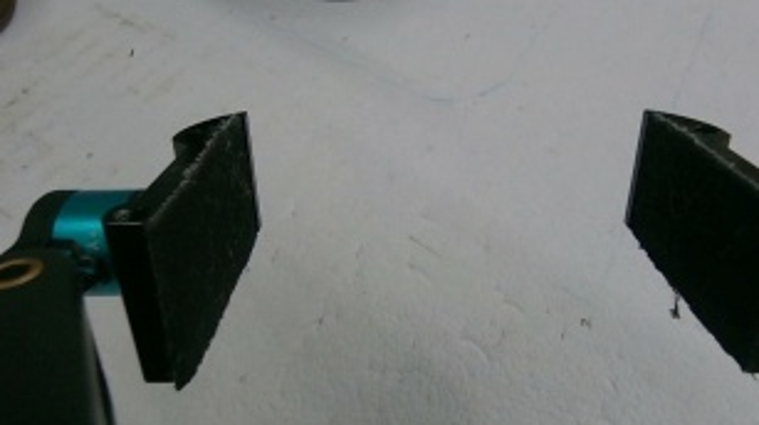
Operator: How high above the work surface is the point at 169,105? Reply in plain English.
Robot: The point at 169,105 is 0.0 inches above the work surface.
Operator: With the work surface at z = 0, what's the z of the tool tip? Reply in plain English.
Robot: To bring its tips level with the work surface, the hand must descend 2.8 inches.
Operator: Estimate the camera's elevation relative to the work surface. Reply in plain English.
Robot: The lens's height over the work surface is 6.4 inches.
